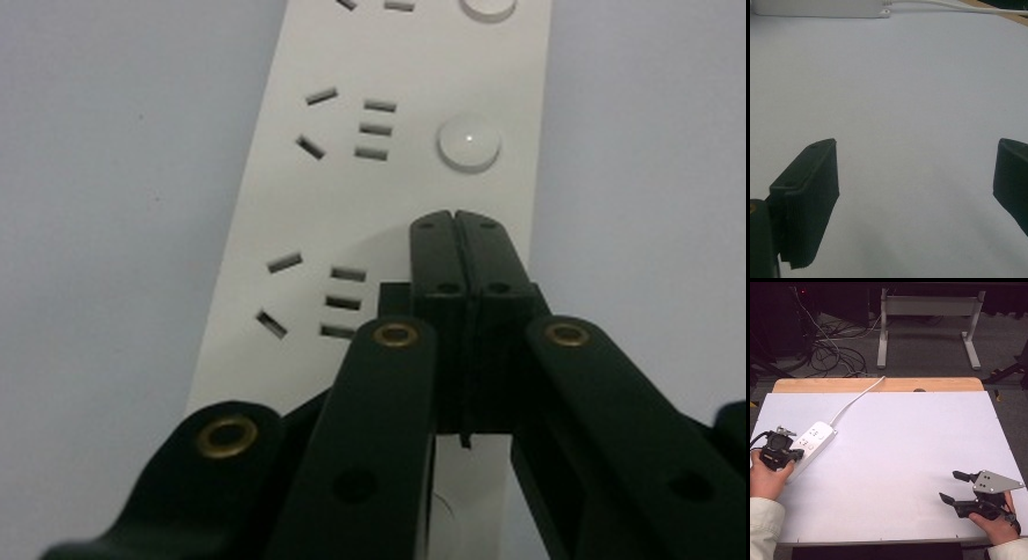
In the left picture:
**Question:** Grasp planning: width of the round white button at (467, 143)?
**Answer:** 15 mm

